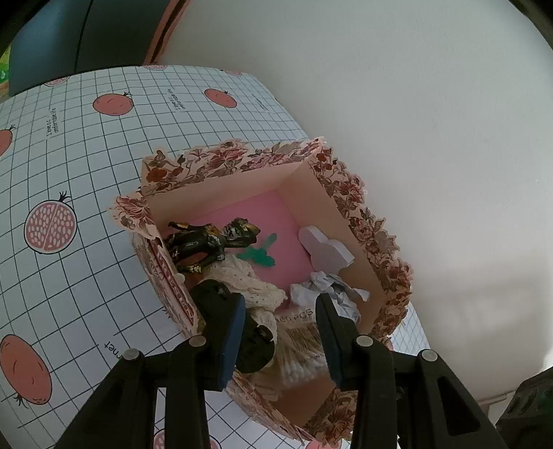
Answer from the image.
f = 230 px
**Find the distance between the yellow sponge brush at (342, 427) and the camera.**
I don't see the yellow sponge brush anywhere in the frame.

